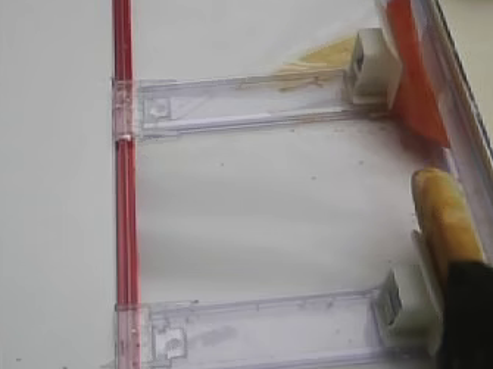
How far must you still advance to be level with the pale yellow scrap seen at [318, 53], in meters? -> 0.314 meters
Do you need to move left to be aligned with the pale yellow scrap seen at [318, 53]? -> no
